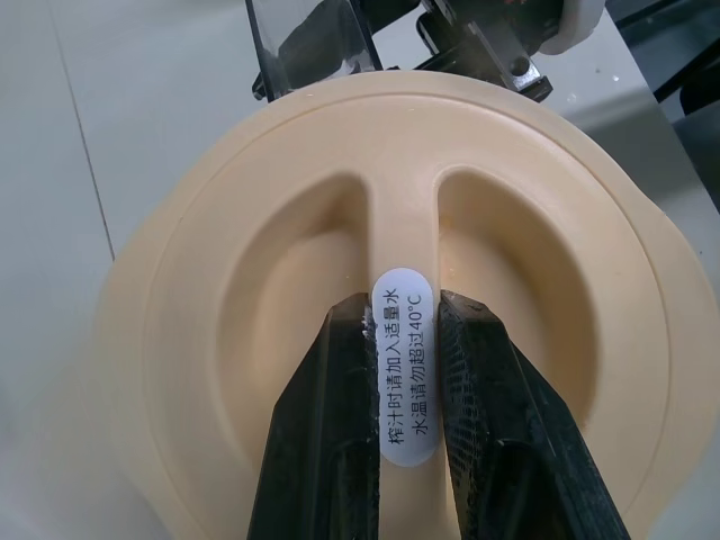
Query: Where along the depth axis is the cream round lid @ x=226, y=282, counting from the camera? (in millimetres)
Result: 99
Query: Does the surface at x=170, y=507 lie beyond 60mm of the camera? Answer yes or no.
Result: Yes.
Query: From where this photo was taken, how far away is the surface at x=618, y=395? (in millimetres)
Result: 93
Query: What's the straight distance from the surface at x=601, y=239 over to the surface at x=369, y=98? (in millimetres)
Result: 64
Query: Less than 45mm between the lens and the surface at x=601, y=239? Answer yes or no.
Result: No.
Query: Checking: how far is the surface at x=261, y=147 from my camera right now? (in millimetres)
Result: 105
